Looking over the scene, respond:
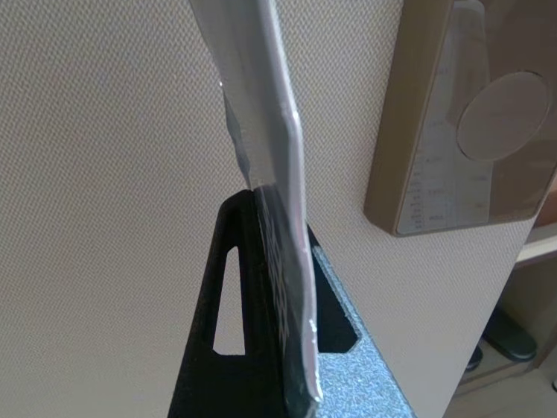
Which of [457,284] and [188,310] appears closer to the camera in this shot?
[188,310]

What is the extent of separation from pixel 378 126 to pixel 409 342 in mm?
147

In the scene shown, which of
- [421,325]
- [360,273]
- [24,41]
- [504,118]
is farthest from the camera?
[421,325]

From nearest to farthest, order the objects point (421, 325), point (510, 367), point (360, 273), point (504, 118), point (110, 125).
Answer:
1. point (110, 125)
2. point (504, 118)
3. point (360, 273)
4. point (421, 325)
5. point (510, 367)

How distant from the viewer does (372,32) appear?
0.17m

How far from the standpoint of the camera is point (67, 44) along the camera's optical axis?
0.14 m

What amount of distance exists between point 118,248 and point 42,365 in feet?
0.23

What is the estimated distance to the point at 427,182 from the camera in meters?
0.20

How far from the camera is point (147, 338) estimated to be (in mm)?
214

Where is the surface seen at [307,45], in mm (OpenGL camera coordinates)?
(9, 54, -166)

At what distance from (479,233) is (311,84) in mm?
132

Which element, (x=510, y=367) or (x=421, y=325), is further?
(x=510, y=367)

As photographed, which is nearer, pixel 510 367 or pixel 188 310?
pixel 188 310

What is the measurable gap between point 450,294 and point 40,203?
213 millimetres

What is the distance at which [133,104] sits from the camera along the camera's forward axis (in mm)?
155

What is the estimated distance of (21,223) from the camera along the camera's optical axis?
0.530ft

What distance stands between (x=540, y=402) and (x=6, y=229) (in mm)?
1252

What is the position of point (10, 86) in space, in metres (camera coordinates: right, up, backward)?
(-0.080, 0.037, -0.137)

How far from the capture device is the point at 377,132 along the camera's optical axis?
0.639 feet

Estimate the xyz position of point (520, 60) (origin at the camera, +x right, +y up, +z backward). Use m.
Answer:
(0.083, 0.051, -0.182)

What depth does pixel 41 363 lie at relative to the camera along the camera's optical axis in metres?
0.20

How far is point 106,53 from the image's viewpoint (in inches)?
5.62
